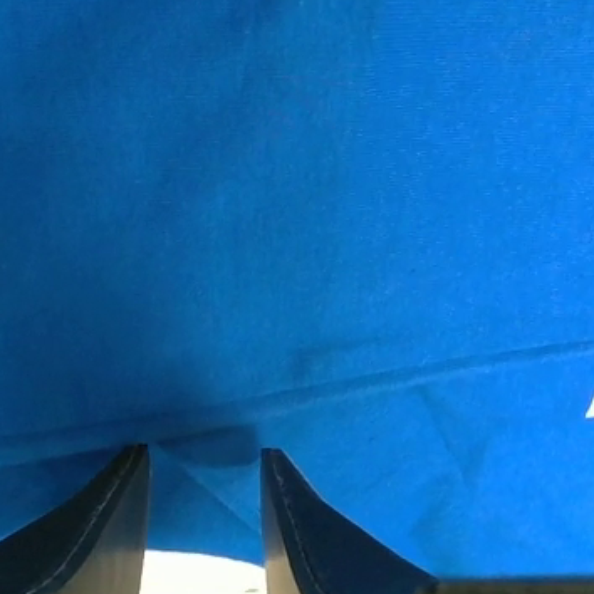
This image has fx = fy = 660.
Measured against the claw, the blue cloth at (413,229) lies right.
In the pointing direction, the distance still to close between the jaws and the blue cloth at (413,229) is 27 millimetres.
